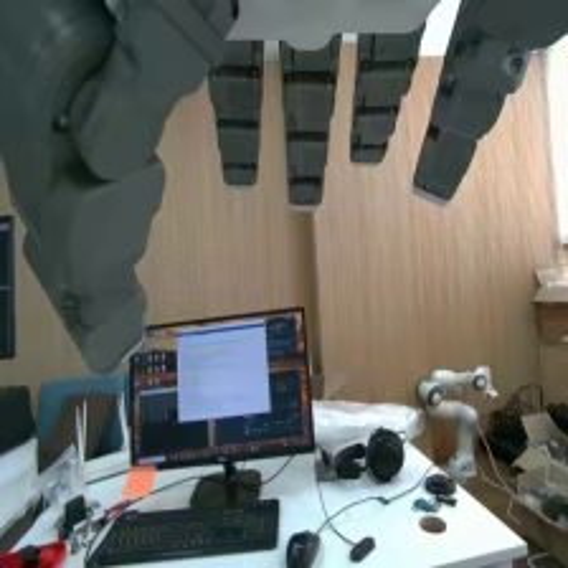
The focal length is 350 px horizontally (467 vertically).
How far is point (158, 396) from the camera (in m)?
1.030
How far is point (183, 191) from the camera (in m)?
2.576
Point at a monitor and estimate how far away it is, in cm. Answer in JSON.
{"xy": [226, 391], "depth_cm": 102.6}
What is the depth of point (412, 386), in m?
2.606
